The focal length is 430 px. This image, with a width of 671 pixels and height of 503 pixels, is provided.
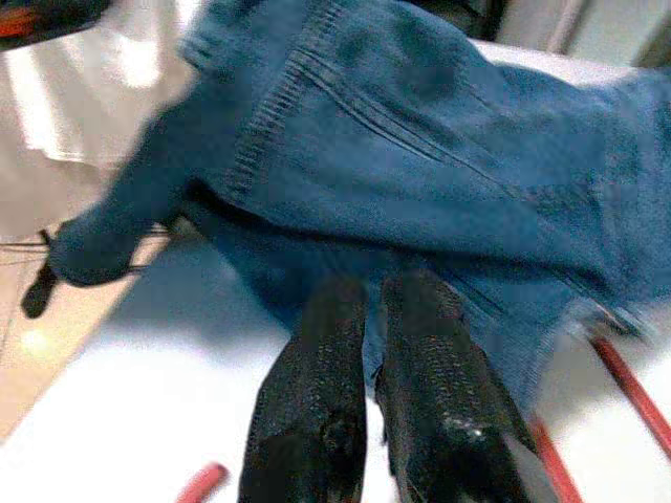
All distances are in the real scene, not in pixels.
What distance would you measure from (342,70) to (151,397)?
157 millimetres

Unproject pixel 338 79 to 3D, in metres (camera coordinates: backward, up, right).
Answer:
(-0.188, 0.077, 0.001)

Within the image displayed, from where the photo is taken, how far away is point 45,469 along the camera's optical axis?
0.13 m

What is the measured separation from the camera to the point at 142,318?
0.17m

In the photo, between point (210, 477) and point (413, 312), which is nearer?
point (413, 312)

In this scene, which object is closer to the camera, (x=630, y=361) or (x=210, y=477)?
(x=210, y=477)

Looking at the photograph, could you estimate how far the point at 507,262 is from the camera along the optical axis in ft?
0.55

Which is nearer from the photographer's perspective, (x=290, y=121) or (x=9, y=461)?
(x=9, y=461)

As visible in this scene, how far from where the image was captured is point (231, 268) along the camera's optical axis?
0.20 metres

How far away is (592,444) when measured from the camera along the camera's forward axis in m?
0.15

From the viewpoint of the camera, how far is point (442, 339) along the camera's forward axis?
0.07m

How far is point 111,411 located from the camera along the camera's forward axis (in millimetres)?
146

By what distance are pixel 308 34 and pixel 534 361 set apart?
163 mm

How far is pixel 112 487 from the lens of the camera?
0.13m

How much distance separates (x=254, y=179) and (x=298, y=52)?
0.06 metres

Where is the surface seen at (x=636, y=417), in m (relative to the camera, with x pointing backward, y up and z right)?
(-0.157, -0.064, 0.114)

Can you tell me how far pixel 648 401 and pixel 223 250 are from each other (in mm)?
180
